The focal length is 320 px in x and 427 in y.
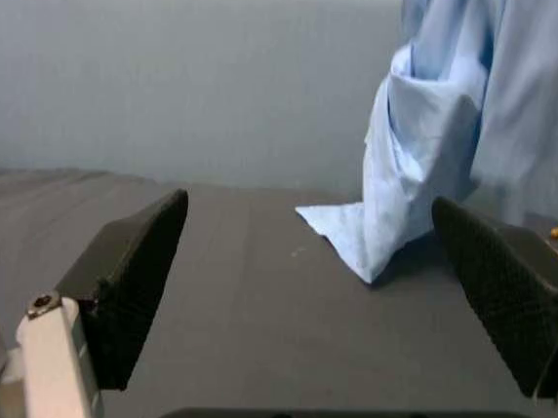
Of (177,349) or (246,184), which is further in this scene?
(246,184)

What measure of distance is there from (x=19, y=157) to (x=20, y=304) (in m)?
0.593

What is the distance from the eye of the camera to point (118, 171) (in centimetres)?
79.7

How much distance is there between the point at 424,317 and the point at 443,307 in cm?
3.3

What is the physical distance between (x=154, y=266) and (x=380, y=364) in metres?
0.285

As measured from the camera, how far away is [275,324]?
365mm

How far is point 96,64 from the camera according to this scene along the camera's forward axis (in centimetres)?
73.3

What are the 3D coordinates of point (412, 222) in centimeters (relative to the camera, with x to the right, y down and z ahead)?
(16.3, 1.3, 38.5)

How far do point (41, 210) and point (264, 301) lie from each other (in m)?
0.442

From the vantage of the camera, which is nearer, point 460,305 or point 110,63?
point 460,305

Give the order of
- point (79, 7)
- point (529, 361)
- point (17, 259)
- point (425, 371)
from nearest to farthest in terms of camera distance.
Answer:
point (529, 361)
point (425, 371)
point (17, 259)
point (79, 7)

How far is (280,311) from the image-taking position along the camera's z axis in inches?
15.03

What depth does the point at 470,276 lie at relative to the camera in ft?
0.343

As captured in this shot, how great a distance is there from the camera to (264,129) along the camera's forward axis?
2.412 ft

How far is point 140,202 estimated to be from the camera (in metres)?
0.618

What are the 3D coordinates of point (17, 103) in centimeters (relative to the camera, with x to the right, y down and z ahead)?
(-64.2, -19.4, 77.7)

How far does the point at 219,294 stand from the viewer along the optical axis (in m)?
0.406

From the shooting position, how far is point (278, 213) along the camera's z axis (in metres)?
0.571

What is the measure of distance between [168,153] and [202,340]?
50.8cm

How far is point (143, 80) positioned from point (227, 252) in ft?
1.449

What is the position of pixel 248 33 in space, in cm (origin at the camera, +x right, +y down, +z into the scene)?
(-6.6, -28.6, 68.5)

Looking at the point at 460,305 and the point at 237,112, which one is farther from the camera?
the point at 237,112

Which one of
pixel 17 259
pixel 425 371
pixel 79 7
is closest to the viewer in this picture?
pixel 425 371
